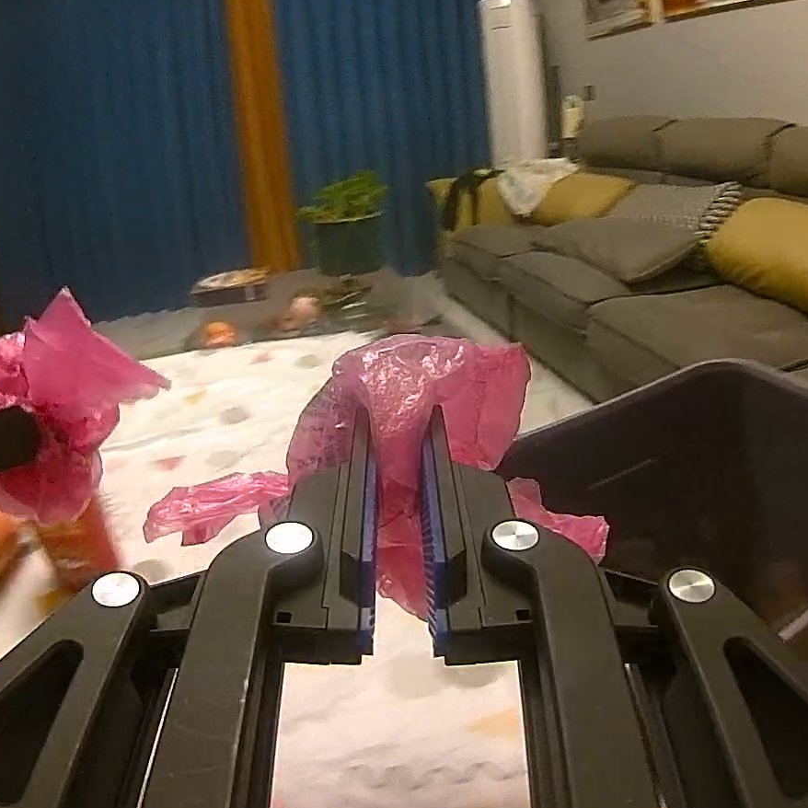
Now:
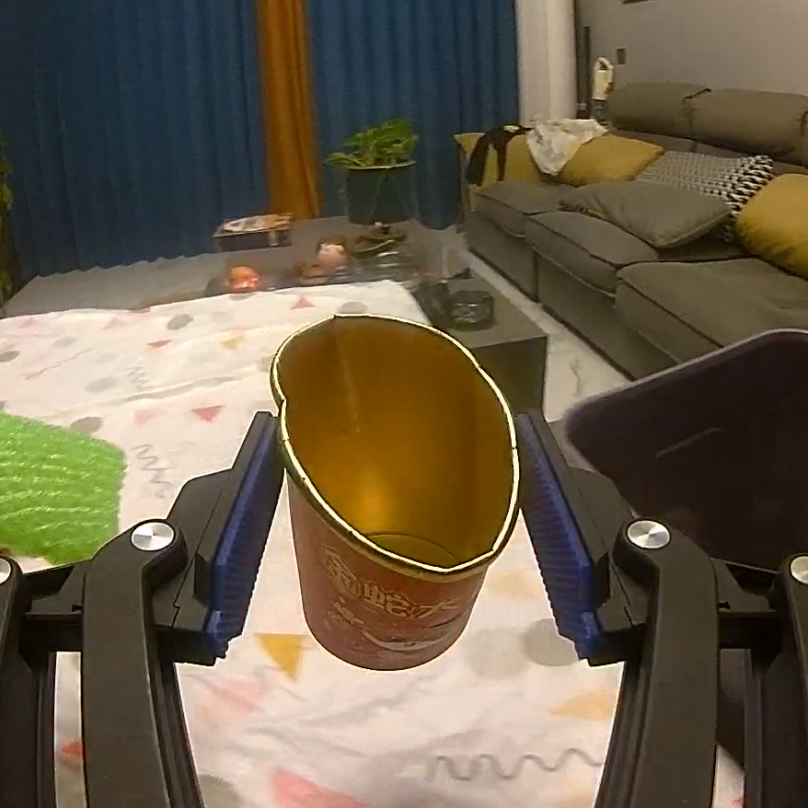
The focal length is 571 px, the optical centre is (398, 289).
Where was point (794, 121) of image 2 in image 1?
[760, 144]
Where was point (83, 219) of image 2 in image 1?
[66, 277]
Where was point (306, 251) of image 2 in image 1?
[280, 305]
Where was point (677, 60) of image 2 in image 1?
[644, 93]
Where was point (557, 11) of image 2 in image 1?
[524, 52]
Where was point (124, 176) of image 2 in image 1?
[105, 233]
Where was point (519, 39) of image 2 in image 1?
[488, 82]
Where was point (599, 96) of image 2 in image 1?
[570, 134]
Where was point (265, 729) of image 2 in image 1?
hidden
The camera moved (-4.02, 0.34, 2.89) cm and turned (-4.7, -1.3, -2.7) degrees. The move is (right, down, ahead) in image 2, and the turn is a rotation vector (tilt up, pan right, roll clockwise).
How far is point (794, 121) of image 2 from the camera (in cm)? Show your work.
Match in image 1: (760, 144)
Lens distortion: too large to triangulate
Depth by eye ~ 158.6 cm
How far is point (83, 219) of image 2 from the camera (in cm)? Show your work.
Match in image 1: (66, 277)
Lens distortion: too large to triangulate
Depth by eye ~ 304.6 cm
